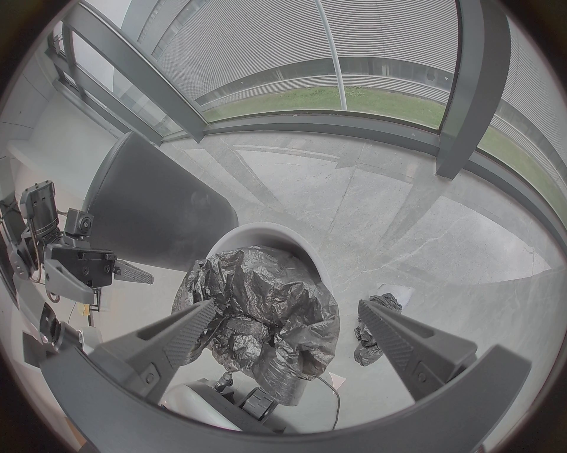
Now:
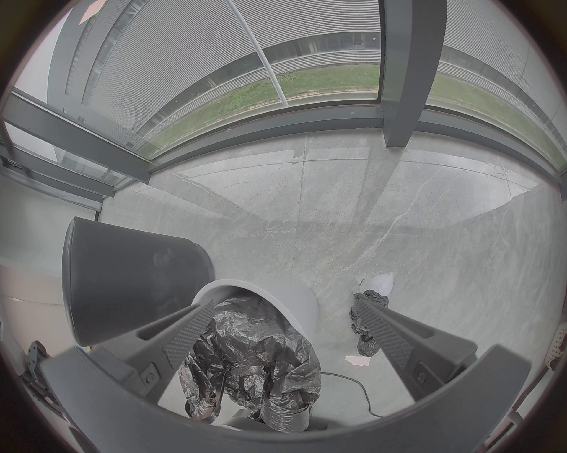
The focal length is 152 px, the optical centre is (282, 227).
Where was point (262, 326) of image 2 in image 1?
[293, 273]
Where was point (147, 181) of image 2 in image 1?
[199, 140]
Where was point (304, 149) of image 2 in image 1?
[360, 152]
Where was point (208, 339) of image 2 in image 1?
[225, 274]
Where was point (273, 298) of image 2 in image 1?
[312, 250]
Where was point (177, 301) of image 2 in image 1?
[196, 244]
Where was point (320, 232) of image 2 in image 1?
[354, 228]
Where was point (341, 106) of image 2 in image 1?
[404, 126]
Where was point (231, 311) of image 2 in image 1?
[262, 252]
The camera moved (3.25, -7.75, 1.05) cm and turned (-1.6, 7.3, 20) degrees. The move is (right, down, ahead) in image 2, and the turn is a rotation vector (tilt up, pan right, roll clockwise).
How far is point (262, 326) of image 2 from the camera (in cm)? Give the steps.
Same point in image 1: (293, 273)
Lens distortion: too large to triangulate
Depth ≈ 17.2 cm
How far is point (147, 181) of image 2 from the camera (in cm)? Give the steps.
Same point in image 1: (199, 140)
Lens distortion: too large to triangulate
Depth ≈ 86.6 cm
